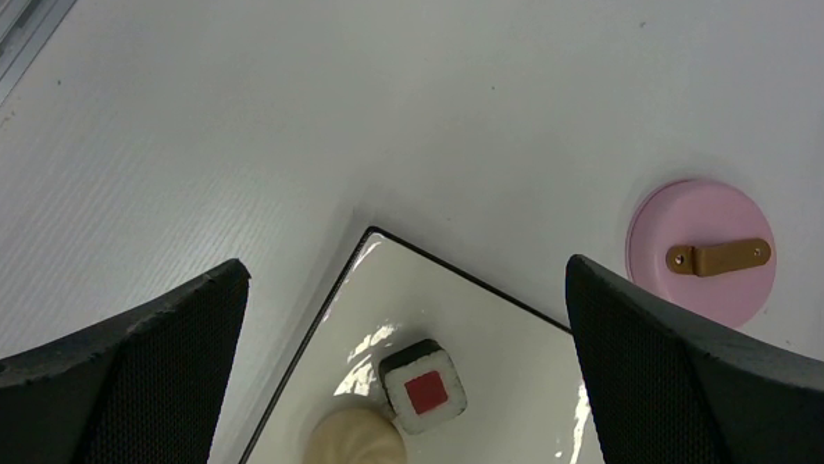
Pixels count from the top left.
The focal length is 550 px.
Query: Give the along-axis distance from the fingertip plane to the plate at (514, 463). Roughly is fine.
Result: It's 1cm.
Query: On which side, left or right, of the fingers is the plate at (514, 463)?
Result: Right, that's it.
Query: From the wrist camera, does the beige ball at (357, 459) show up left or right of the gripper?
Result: The answer is left.
